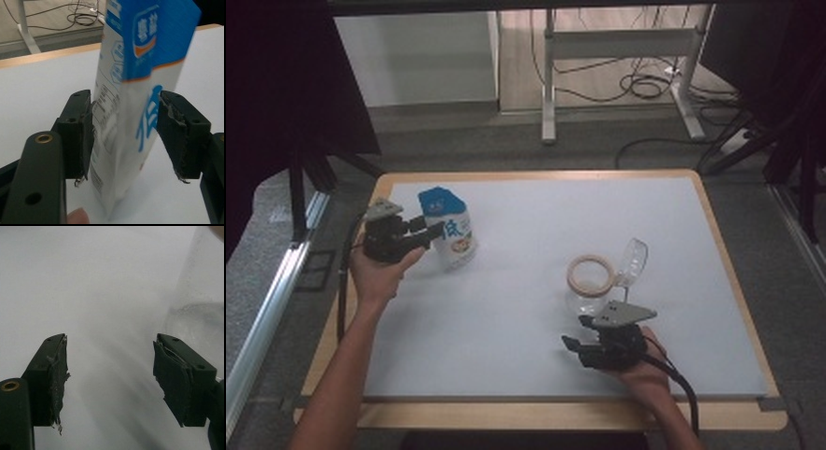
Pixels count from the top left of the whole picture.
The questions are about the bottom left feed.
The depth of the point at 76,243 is 21.9 cm.
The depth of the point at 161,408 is 11.6 cm.
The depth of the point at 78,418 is 11.1 cm.
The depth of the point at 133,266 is 19.6 cm.
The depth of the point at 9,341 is 13.9 cm.
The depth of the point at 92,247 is 21.4 cm.
